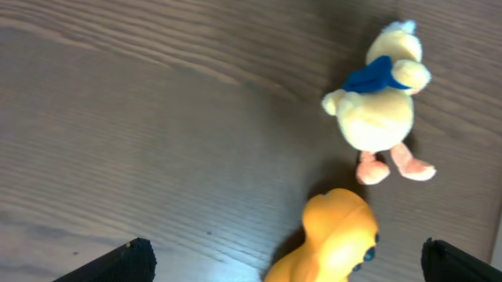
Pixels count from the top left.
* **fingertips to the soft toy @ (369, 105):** right by 71 millimetres, up by 3 millimetres, forward by 162 millimetres
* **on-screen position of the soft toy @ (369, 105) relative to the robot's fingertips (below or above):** above
